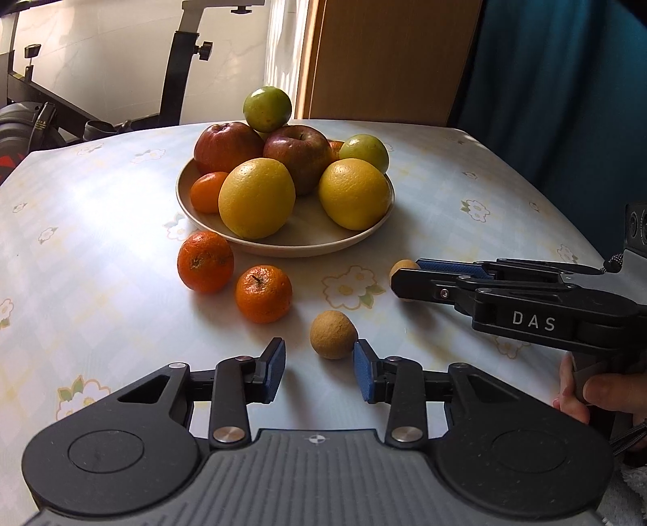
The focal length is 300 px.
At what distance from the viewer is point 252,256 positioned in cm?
22.2

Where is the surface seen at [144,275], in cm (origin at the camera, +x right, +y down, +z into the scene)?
(-12.7, 0.1, 19.7)

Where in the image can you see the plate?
(283, 243)

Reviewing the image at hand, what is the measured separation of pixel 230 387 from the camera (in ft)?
0.275

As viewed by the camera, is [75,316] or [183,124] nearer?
[75,316]

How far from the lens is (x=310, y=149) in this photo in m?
0.234

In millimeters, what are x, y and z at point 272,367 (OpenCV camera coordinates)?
(-18, 37, 115)

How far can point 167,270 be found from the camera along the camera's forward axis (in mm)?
203

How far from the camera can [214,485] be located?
0.140 ft

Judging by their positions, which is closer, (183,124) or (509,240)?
(509,240)

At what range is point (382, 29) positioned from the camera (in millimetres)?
372

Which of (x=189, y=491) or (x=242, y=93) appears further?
(x=242, y=93)

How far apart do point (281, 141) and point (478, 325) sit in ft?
0.658

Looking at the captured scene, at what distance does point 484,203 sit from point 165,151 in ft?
1.326

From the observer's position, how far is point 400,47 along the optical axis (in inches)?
15.90

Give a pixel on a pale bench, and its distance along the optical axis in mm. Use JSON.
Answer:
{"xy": [101, 251], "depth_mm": 205}

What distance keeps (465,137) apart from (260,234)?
19.93 inches

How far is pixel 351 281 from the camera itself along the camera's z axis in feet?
0.723

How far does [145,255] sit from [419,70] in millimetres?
539
